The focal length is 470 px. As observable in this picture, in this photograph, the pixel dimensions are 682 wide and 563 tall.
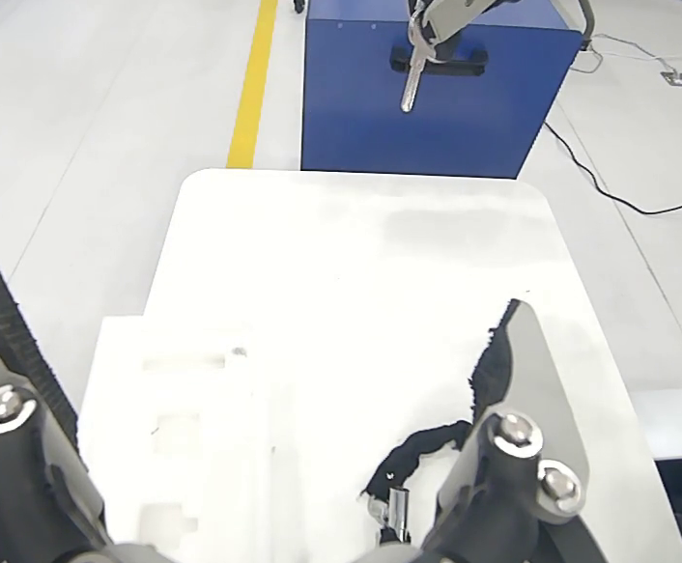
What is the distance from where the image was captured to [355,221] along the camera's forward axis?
28.93 inches

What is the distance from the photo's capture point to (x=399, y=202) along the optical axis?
0.77 metres

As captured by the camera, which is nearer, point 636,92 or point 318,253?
point 318,253

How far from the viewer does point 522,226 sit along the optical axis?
75.9 centimetres

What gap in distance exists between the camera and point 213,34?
2299 mm

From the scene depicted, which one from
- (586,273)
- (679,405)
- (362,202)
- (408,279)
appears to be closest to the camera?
(408,279)

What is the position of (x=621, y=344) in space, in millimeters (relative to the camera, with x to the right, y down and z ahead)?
(802, 180, 1432)

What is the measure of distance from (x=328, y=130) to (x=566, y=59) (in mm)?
374

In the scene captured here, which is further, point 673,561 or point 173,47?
point 173,47

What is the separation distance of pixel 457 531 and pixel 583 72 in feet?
9.02

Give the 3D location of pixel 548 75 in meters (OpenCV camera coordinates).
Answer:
(0.317, -0.316, 0.751)

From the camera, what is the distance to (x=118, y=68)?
2.06 metres

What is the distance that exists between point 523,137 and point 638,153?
1486mm

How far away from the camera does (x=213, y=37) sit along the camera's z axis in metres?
2.29

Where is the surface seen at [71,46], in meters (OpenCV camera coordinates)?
(-1.367, -1.212, 2.162)

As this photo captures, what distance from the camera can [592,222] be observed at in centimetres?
173.1

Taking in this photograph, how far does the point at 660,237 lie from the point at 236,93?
1.71 meters

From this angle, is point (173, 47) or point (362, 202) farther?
point (173, 47)

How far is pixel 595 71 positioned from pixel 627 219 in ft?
3.35

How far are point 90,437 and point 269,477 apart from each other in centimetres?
18.9

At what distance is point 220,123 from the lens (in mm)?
1854

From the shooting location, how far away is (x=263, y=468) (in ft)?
1.46

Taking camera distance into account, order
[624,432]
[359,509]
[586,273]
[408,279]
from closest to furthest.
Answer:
[359,509] → [624,432] → [408,279] → [586,273]
